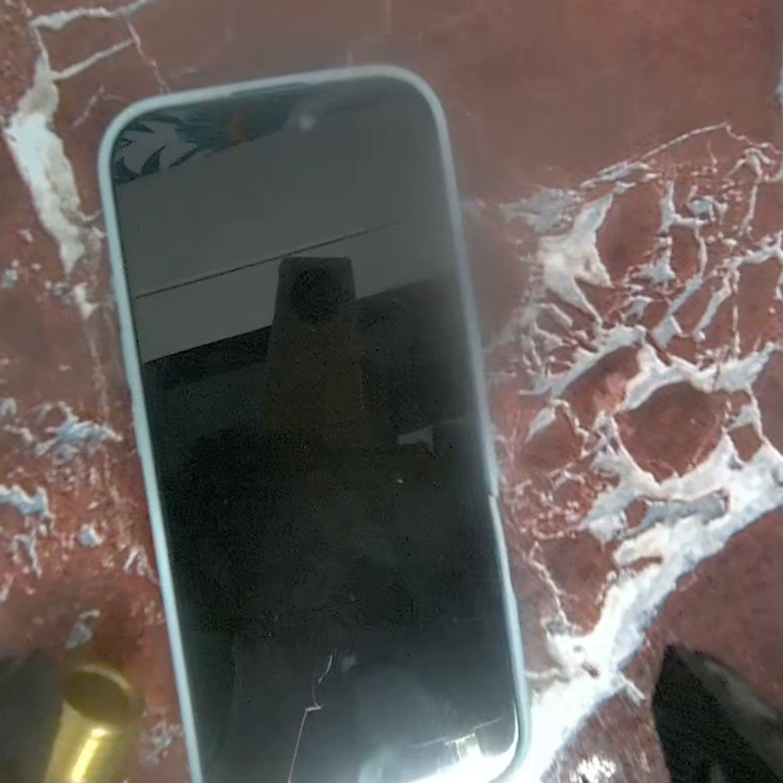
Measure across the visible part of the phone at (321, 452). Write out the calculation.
Actual size ≈ 7.5 cm
Endpoints: (144, 479), (488, 427)
Apparent size = √((488 − 144)² + (479 − 427)²) = 348 px
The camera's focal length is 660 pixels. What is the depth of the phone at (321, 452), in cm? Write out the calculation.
Distance = focal length × actual size / apparent size = 660 × 7.5 / 348 = 14.2 cm
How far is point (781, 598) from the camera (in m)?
0.159
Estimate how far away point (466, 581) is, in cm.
14.4
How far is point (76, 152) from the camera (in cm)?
14.7
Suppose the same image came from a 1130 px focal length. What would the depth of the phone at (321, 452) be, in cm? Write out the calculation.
Distance = focal length × actual size / apparent size = 1130 × 7.5 / 348 = 24.4 cm
